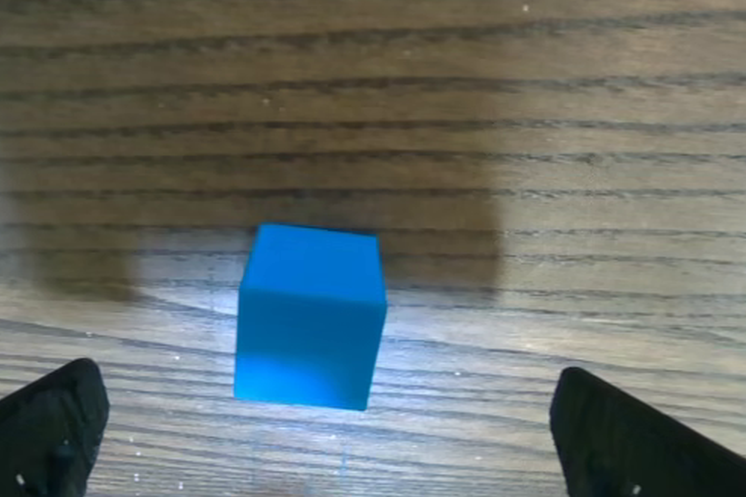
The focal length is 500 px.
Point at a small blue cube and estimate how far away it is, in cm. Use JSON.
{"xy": [313, 304], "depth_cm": 8.5}
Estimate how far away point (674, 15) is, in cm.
8.9
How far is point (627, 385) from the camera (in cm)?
12.5
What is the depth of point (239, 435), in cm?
13.5
